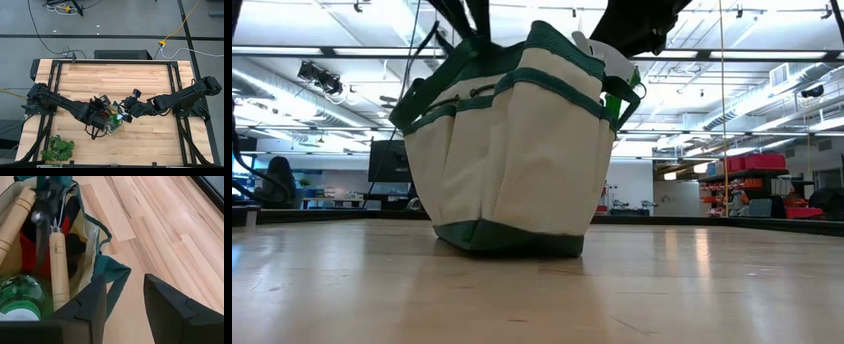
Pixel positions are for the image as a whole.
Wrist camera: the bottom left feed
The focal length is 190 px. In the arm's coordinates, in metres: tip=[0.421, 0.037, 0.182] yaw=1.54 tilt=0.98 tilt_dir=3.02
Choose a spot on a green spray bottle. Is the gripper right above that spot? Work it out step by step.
Green spray bottle: pixel (17, 295)
Going straight down, the gripper lands at: (98, 340)
Error right in the image ~ -0.086 m
Error up in the image ~ 0.015 m
Image right, in the arm's axes = (cos(yaw), sin(yaw)) = (cos(1.54), sin(1.54)) = (0.031, 1.000)
Image up, in the arm's axes = (-sin(yaw), cos(yaw)) = (-1.000, 0.031)
Move = error right * image right + error up * image up = -0.086 * (0.031, 1.000) + 0.015 * (-1.000, 0.031) = (-0.018, -0.086) m
New position = tip + move = (0.421, 0.037) + (-0.018, -0.086) = (0.403, -0.049) m
Length of the move = sqrt((-0.018)**2 + (-0.086)**2) = 0.088 m
Lined up (within 0.02 m)? 0.088 >= 0.02, so no
